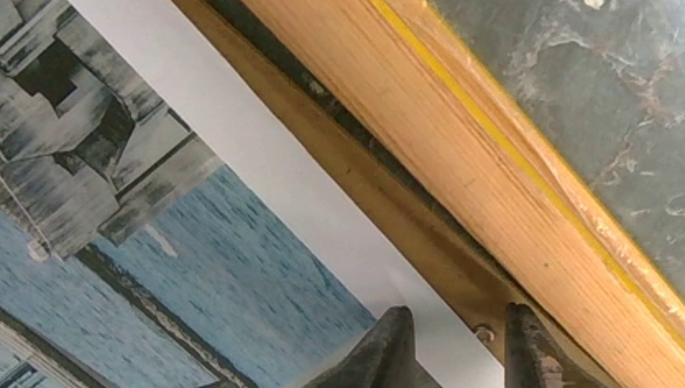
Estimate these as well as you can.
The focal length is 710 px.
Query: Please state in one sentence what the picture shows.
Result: The picture shows dark gripper fingers near the white edge of a printed picture, beside a brown strip and a length of light wood with a yellow line, with a grey veined surface beyond.
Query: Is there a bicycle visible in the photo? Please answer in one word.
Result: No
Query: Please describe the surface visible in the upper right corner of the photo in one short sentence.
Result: It is a dark grey surface with lighter, marble-like veining.
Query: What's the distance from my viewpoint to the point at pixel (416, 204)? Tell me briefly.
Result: The point at pixel (416, 204) sits about 0.141 metres away.
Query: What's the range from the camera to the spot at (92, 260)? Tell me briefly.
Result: That's 0.150 metres.
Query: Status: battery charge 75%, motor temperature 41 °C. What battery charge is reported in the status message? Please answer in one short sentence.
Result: The reported battery charge is 75%.
